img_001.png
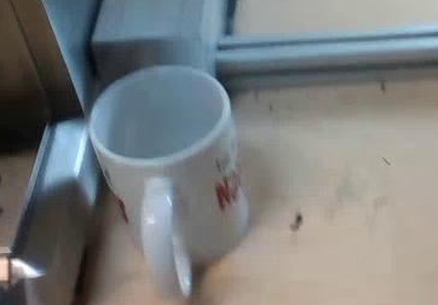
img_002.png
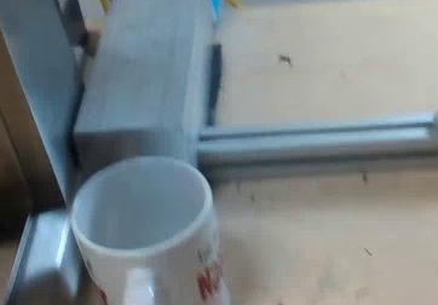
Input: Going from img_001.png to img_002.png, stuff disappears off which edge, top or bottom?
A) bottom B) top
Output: A)
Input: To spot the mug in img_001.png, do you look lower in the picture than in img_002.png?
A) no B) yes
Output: A)
